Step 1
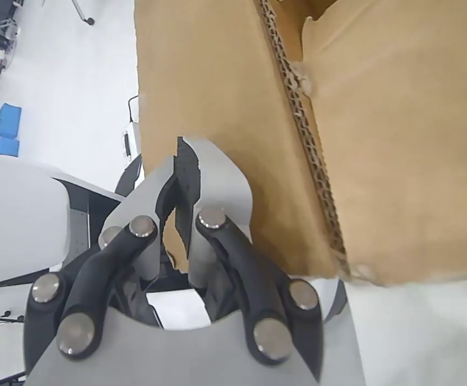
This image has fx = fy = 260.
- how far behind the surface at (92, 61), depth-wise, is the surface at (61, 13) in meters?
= 0.42
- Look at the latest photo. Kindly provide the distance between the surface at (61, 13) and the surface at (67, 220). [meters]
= 3.04
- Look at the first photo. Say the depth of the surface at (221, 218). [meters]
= 0.08
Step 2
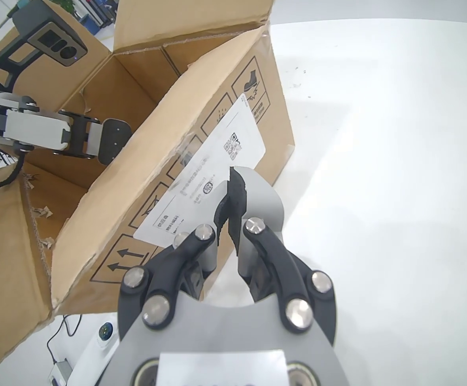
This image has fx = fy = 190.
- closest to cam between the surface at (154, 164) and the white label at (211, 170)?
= surface at (154, 164)
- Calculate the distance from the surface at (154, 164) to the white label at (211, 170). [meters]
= 0.04
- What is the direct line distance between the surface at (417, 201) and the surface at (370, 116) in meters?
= 0.12
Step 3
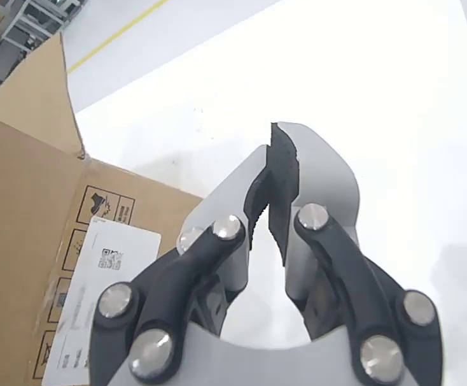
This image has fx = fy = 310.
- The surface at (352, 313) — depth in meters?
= 0.06
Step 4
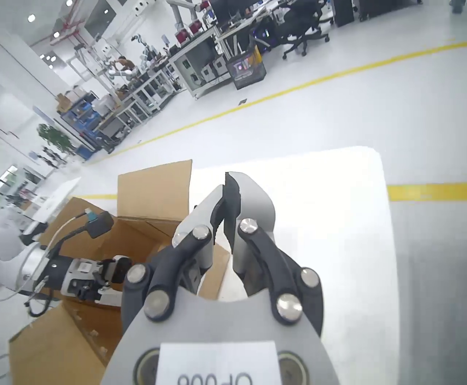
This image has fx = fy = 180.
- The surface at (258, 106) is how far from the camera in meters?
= 2.16
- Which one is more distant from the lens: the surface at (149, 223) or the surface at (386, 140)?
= surface at (386, 140)
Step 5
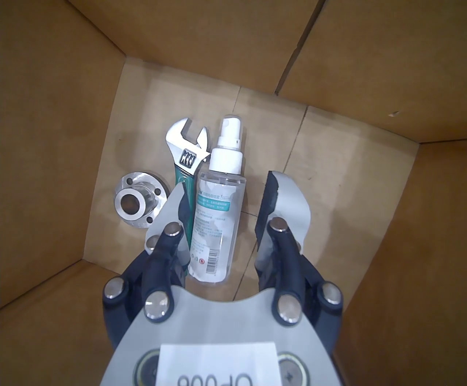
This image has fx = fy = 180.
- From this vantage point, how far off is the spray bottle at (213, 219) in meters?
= 0.13
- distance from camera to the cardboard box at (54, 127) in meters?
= 0.12
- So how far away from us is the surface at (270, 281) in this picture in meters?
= 0.07
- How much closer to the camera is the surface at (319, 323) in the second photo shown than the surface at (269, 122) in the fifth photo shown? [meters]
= 0.10
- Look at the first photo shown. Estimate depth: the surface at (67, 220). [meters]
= 0.38
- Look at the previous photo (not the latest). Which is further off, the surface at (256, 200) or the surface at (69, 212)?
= surface at (69, 212)
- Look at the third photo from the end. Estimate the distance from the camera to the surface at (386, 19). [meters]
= 0.29
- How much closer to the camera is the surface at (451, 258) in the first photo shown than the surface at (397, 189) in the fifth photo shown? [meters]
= 0.08
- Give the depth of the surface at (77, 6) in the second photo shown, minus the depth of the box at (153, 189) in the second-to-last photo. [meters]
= 3.29
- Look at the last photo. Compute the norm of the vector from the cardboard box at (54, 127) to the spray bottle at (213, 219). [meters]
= 0.14
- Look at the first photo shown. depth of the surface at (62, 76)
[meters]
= 2.02
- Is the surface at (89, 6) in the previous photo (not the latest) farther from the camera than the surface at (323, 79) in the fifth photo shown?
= yes
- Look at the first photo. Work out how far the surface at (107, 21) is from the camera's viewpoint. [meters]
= 1.68
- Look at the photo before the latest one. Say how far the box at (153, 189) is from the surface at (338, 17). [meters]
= 3.87
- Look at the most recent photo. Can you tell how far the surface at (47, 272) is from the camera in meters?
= 0.15
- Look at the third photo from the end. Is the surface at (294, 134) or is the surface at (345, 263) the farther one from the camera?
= surface at (294, 134)
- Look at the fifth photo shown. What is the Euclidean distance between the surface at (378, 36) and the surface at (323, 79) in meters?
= 0.04
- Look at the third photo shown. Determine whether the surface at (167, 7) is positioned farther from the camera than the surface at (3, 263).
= yes
